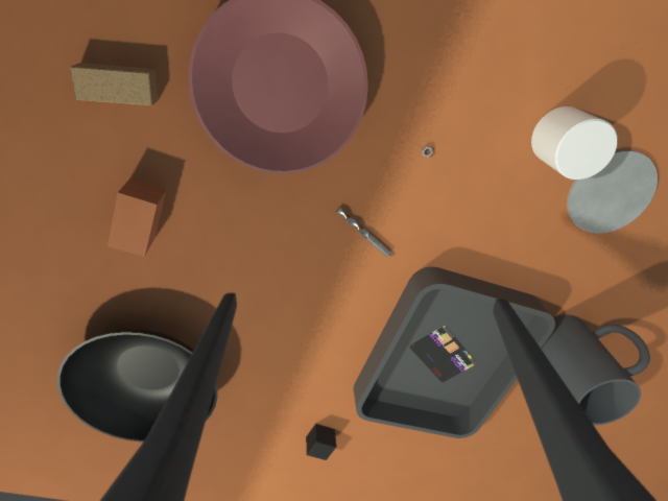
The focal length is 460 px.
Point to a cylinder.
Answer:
[574,142]

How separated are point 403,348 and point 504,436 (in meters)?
0.258

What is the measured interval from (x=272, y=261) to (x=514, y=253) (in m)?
0.278

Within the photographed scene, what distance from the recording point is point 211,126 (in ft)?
1.348

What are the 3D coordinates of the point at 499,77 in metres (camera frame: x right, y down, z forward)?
(0.155, -0.162, 0.429)

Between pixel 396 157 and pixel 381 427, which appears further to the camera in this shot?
pixel 381 427

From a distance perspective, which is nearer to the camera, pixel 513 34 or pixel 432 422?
pixel 513 34

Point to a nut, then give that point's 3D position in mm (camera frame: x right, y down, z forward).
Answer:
(427, 147), at (93, -102, 453)

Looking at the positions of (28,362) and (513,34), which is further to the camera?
(28,362)

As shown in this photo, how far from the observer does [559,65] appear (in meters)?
0.427

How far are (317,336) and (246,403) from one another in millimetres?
149

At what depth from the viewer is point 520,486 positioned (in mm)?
766

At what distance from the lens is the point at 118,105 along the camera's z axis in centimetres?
41.7

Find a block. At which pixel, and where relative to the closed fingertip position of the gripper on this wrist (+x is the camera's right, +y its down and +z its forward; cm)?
(136, 216), offset (-19.8, -5.0, 27.4)

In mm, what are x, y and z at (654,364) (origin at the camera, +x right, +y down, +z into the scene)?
(450, 160, 641)

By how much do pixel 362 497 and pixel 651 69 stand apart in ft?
2.312

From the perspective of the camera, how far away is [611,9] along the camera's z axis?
0.407 m

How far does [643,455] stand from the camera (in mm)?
747

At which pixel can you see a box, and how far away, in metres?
[115, 84], 0.387 metres

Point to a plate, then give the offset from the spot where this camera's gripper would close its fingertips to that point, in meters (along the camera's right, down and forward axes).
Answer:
[278,82], offset (-0.061, -0.170, 0.255)

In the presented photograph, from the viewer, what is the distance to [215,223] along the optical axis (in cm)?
48.3

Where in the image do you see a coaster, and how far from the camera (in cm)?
(613, 193), 49.5 cm

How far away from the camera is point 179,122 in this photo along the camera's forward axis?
1.405 ft
